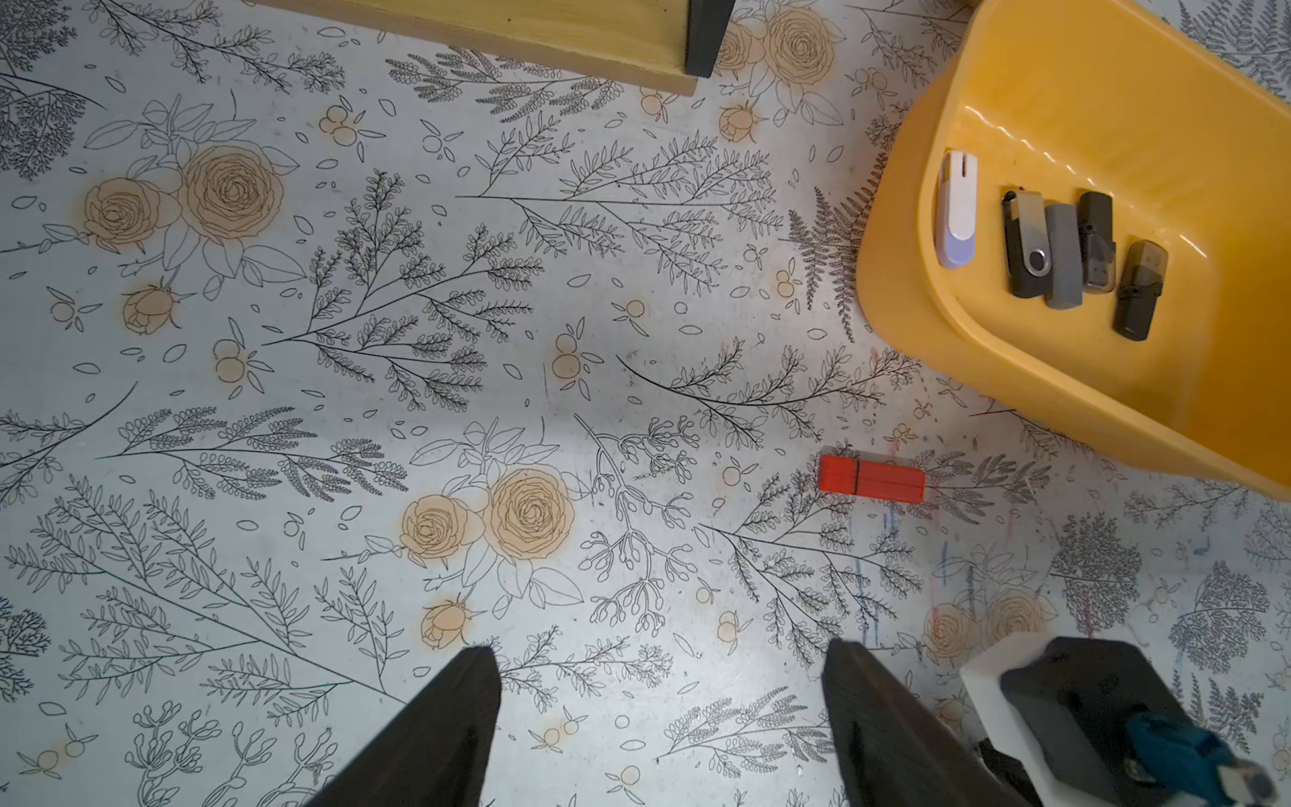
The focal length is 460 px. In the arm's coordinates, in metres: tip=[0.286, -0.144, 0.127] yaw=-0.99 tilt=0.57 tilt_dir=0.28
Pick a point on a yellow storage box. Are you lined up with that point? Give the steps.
Yellow storage box: pixel (908, 300)
Spot straight below the gripper: (607, 542)
Offset right in the image ~ 0.123 m
Offset up in the image ~ 0.099 m
Image right, in the arm's axes = (cos(yaw), sin(yaw)) = (cos(-0.99), sin(-0.99)) = (0.549, -0.836)
Image up, in the arm's axes = (-sin(yaw), cos(yaw)) = (0.836, 0.549)
Move = offset right * image right + offset up * image up = 0.123 * (0.549, -0.836) + 0.099 * (0.836, 0.549) = (0.150, -0.048) m
Target = tip + move = (0.286, -0.144) + (0.150, -0.048) = (0.436, -0.192) m
Length of the move = sqrt(0.150**2 + (-0.048)**2) = 0.157 m
Lined up (within 0.02 m)? 0.157 >= 0.02, so no
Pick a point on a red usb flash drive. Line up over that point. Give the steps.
Red usb flash drive: pixel (871, 479)
Spot straight below the gripper: (607, 542)
Offset right in the image ~ 0.130 m
Offset up in the image ~ 0.025 m
Image right, in the arm's axes = (cos(yaw), sin(yaw)) = (cos(-0.99), sin(-0.99)) = (0.549, -0.836)
Image up, in the arm's axes = (-sin(yaw), cos(yaw)) = (0.836, 0.549)
Move = offset right * image right + offset up * image up = 0.130 * (0.549, -0.836) + 0.025 * (0.836, 0.549) = (0.092, -0.095) m
Target = tip + move = (0.286, -0.144) + (0.092, -0.095) = (0.378, -0.239) m
Length of the move = sqrt(0.092**2 + (-0.095)**2) = 0.132 m
Already lined up (within 0.02 m)? 0.132 >= 0.02, so no
